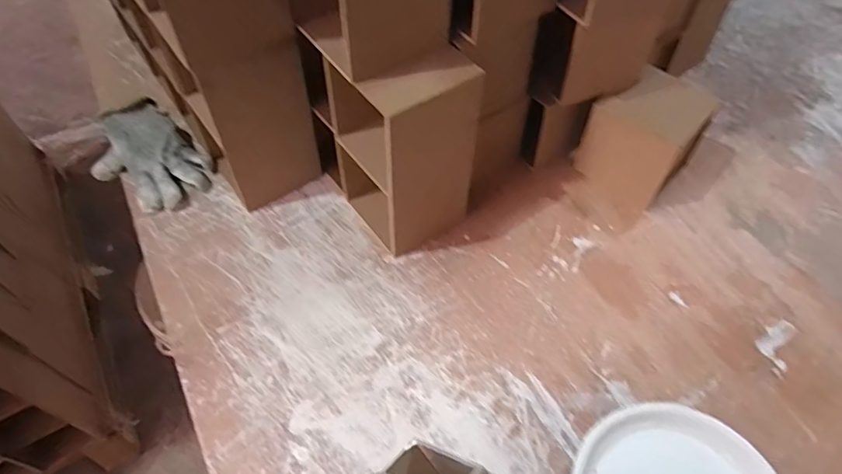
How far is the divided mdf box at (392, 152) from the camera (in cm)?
60.3
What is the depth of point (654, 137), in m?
0.60
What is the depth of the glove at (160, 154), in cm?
70.3
